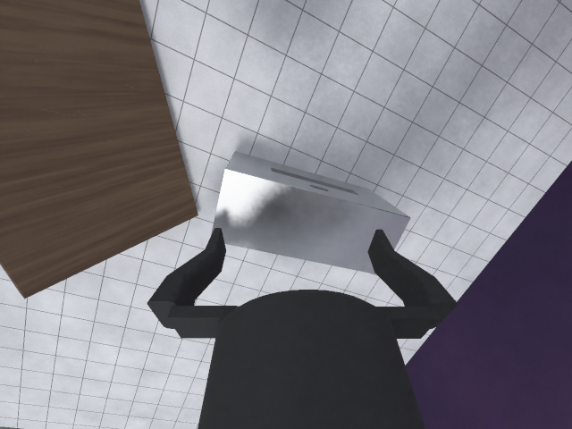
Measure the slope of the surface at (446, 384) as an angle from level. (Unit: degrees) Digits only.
90
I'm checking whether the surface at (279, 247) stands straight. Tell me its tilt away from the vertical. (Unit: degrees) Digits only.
90
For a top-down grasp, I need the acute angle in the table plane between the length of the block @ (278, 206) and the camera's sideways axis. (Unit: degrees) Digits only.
17
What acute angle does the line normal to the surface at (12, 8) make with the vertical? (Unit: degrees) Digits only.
50
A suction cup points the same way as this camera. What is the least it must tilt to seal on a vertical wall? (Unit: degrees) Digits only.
66
